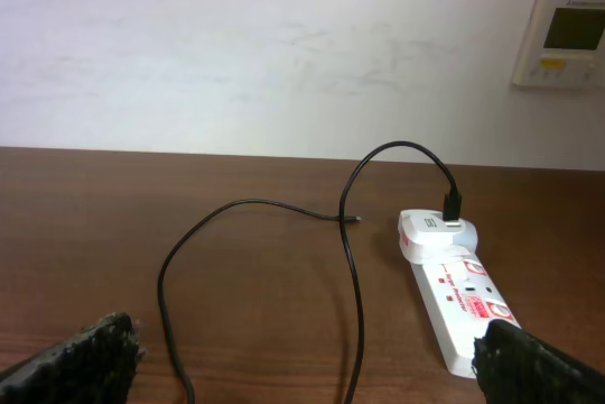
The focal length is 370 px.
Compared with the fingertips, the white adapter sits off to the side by twelve centimetres right.
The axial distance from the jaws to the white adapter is twenty-three centimetres.
